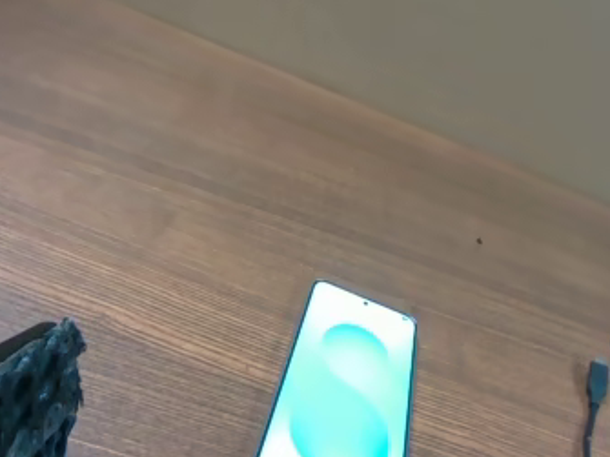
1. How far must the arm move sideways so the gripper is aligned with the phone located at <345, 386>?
I'd say 0.007 m to the left.
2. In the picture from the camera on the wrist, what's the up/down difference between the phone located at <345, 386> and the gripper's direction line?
The phone located at <345, 386> is 0.174 m down.
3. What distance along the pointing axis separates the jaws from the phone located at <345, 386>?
0.149 m forward.
